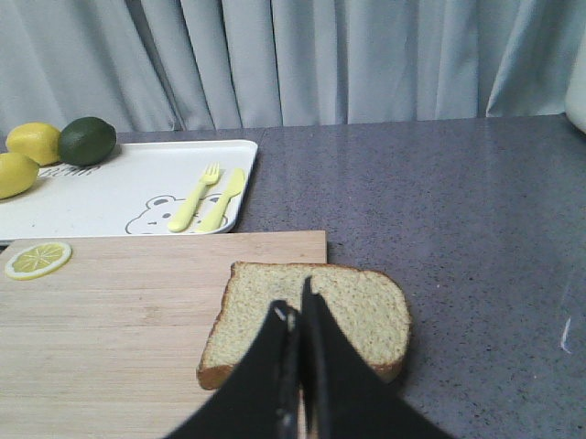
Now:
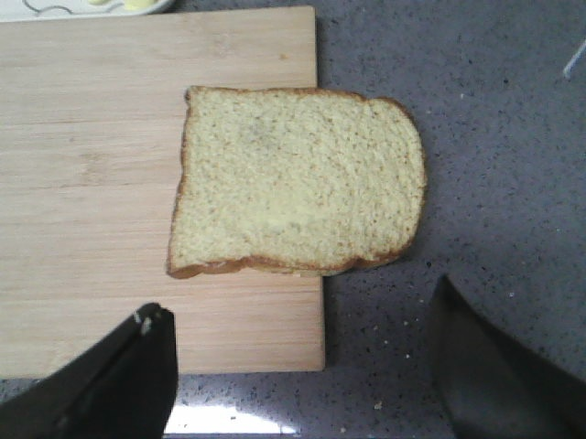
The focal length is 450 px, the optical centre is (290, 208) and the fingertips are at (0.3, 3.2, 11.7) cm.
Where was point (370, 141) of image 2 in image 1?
[365, 293]
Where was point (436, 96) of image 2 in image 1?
[418, 286]
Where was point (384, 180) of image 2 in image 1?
[377, 317]
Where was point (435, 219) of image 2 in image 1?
[427, 366]
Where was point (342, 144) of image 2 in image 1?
[344, 295]
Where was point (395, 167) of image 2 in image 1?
[385, 310]
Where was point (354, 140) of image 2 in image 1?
[353, 292]
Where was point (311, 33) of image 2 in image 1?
[323, 243]
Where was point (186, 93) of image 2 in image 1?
[232, 265]
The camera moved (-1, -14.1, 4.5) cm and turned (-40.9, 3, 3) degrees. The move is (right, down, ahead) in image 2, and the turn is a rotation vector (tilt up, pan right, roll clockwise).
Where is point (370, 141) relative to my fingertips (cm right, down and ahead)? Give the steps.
Match in image 1: (365, 293)
Lens distortion: small
With the camera's turn undone = (365, 293) rotated by (40.9, -3, -3) degrees = (344, -57)
Disparity in y = -57 - 141 = -198 px
Pixels from centre = -57 - 208 = -265 px
Depth = (focal length * move down - pixels from centre * move ahead) / disparity = (450 * (-14.1) - (-265) * 4.5) / (-198) = (-6345 - (-1192.5)) / (-198) = -5152.5 / (-198) = 26.0 cm
Right of the camera = (x - centre x) * depth / focal length = (370 - 290) * 26.0 / 450 = 4.6 cm
Down from the camera = (y - centre y) * depth / focal length = (141 - 208) * 26.0 / 450 = -3.9 cm
Offset = (right, down, depth) - fingertips = (4.6, -3.9, 26.0) - (0.3, 3.2, 11.7) = (4.3, -7.1, 14.3) cm
Between the fingers? no
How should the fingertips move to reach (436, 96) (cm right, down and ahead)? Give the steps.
Match in image 1: (418, 286)
Lens distortion: small
With the camera's turn undone = (418, 286) rotated by (40.9, -3, -3) degrees = (404, -70)
Disparity in y = -70 - 96 = -166 px
Pixels from centre = -70 - 208 = -278 px
Depth = (focal length * move down - pixels from centre * move ahead) / disparity = (450 * (-14.1) - (-278) * 4.5) / (-166) = (-6345 - (-1251)) / (-166) = -5094 / (-166) = 30.7 cm
Right of the camera = (x - centre x) * depth / focal length = (436 - 290) * 30.7 / 450 = 10.0 cm
Down from the camera = (y - centre y) * depth / focal length = (96 - 208) * 30.7 / 450 = -7.6 cm
Offset = (right, down, depth) - fingertips = (10.0, -7.6, 30.7) - (0.3, 3.2, 11.7) = (9.7, -10.8, 19.0) cm
Between the fingers? no
